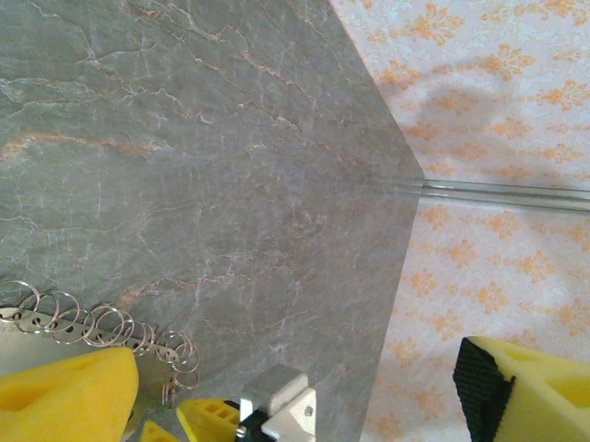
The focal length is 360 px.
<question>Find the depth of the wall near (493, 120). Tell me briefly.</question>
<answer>About 51.2 centimetres.</answer>
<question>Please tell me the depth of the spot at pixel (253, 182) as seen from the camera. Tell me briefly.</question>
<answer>Close to 33.2 centimetres.</answer>
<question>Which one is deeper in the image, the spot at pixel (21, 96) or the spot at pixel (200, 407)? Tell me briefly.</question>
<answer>The spot at pixel (200, 407) sits farther back.</answer>
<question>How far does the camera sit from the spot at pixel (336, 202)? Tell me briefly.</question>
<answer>Its depth is about 46.1 centimetres.</answer>
